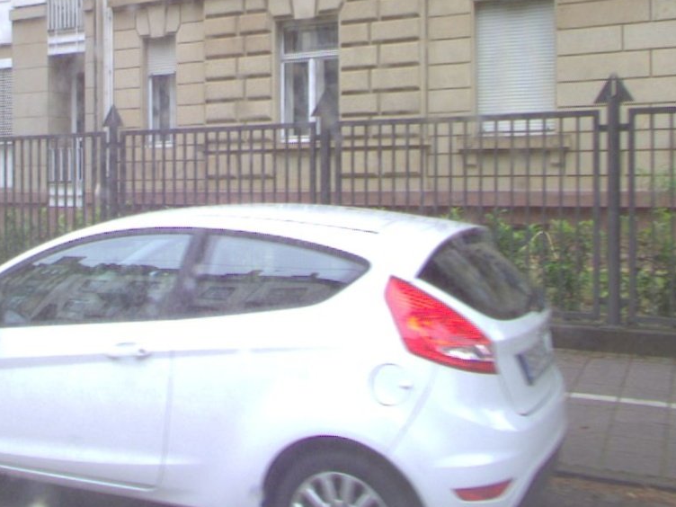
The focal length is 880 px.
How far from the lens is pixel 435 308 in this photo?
3458 mm

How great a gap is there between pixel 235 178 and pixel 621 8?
6502mm

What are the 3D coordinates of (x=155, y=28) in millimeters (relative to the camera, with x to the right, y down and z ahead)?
(-3410, -4036, 15990)

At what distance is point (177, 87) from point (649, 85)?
792cm

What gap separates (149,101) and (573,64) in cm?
751

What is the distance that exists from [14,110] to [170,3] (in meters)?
4.18

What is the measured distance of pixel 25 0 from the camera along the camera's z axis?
1700 centimetres

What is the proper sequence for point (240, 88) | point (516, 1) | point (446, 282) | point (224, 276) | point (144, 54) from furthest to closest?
point (144, 54) > point (240, 88) > point (516, 1) > point (224, 276) > point (446, 282)

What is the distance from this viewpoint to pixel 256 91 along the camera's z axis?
49.7ft

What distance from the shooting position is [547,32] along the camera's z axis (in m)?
13.9

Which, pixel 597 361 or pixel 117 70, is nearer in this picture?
pixel 597 361

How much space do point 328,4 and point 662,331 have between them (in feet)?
27.6

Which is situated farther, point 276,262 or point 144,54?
point 144,54

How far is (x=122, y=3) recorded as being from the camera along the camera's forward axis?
16.1 metres

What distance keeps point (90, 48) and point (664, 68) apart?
993 centimetres

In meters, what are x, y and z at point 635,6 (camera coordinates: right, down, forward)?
(4.09, -3.36, 13.23)

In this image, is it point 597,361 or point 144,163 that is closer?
point 597,361

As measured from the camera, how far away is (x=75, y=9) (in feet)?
54.9

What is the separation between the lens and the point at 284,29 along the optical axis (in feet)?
50.0

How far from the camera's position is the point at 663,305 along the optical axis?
26.9 feet

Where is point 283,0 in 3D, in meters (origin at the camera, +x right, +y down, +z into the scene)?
(-0.93, -4.14, 14.89)

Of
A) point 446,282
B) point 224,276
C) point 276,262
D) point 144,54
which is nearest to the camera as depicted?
point 446,282

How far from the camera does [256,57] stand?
49.8 feet
